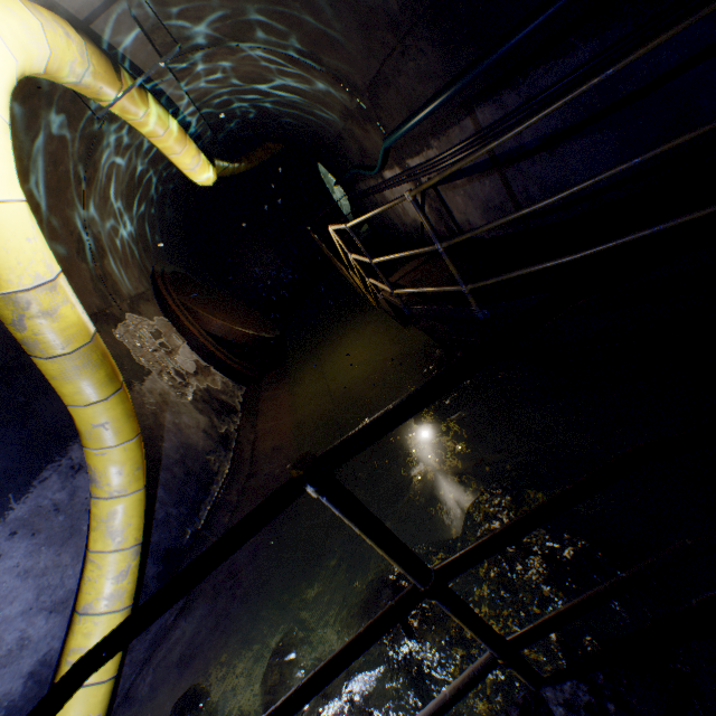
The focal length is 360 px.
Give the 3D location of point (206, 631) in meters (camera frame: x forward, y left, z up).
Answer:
(3.43, 1.45, -2.62)

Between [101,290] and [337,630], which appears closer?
[337,630]

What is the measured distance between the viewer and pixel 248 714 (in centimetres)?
269

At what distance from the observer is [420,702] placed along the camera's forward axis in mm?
2117

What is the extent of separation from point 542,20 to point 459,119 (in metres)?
1.04

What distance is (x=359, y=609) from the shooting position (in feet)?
8.95

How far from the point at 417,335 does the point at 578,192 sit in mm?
2845

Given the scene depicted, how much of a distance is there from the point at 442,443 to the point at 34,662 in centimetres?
401

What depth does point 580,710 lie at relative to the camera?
1129 millimetres

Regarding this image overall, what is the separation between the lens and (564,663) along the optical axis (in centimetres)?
185

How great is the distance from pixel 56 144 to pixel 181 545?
4477 millimetres

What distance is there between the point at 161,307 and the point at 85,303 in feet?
6.45

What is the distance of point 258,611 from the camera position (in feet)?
11.1

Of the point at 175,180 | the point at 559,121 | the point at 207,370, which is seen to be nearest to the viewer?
the point at 559,121

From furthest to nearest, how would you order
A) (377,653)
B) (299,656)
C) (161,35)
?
(161,35)
(299,656)
(377,653)

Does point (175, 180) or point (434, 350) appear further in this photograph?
point (175, 180)

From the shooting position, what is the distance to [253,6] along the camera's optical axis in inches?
140

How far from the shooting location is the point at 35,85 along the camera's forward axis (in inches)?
124

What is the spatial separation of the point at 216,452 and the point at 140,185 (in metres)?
4.78

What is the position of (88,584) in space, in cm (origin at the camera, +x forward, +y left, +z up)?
(293, 220, -185)

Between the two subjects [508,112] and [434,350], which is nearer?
[508,112]

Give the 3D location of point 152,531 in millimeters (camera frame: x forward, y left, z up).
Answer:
(3762, 2157, -1828)

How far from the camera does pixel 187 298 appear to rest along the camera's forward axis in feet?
23.2
